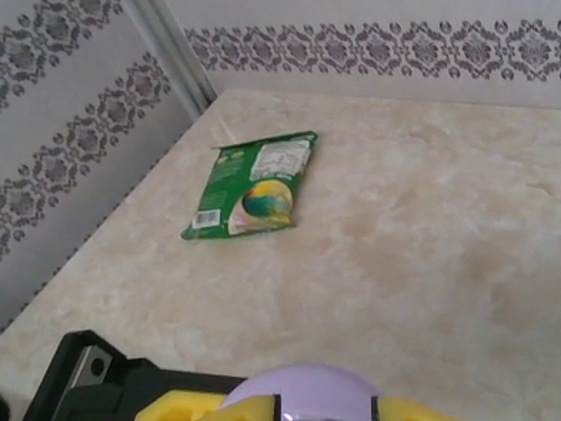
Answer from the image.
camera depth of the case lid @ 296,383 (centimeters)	13.1
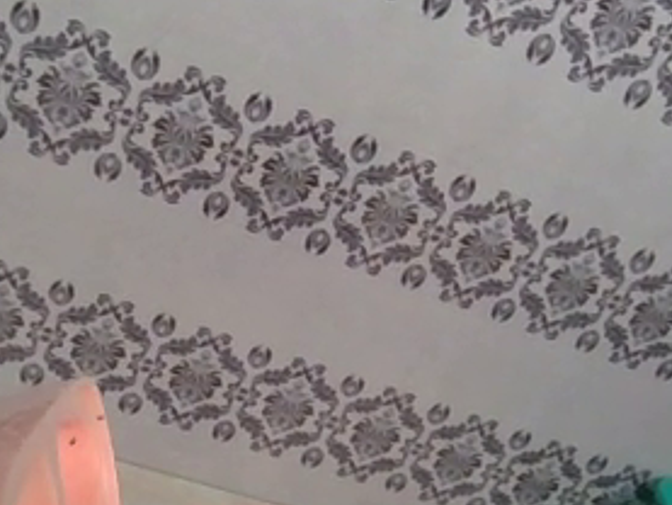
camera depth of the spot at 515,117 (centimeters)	51.8
